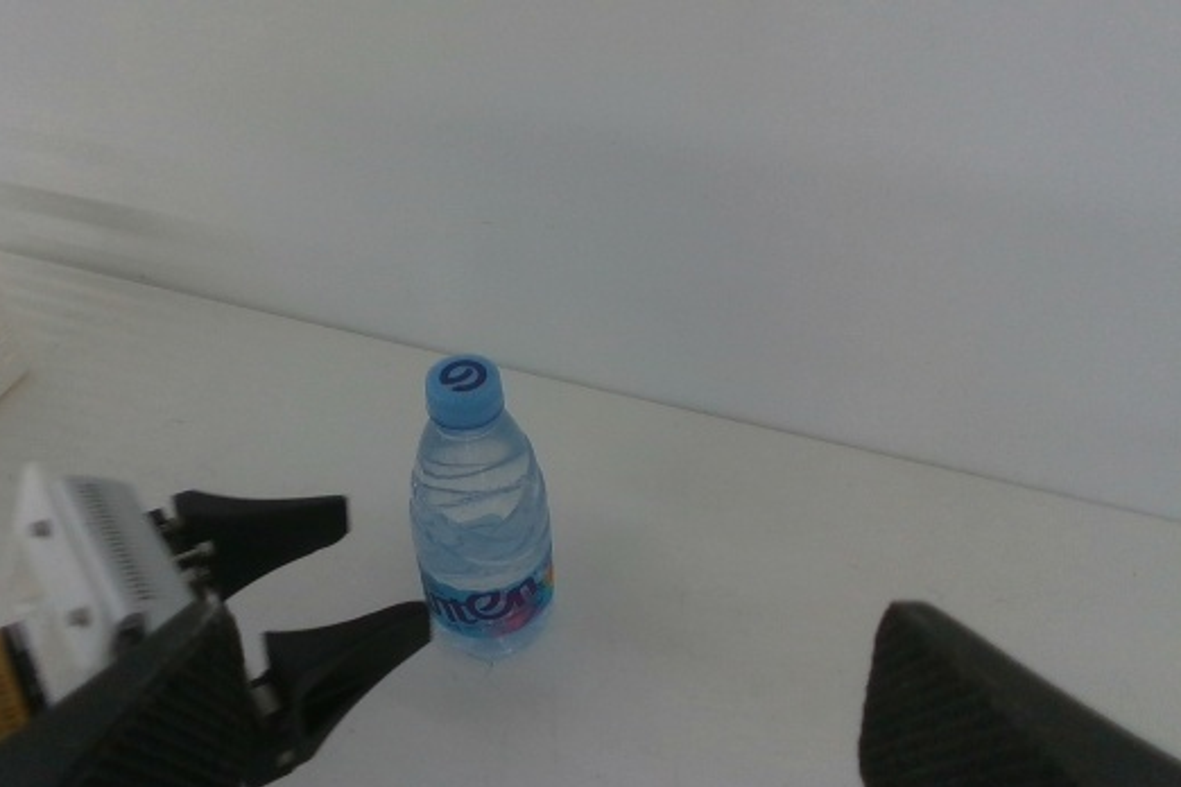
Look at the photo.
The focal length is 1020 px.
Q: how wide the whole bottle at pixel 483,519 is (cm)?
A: around 6.2 centimeters
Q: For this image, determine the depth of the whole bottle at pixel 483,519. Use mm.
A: around 442 millimeters
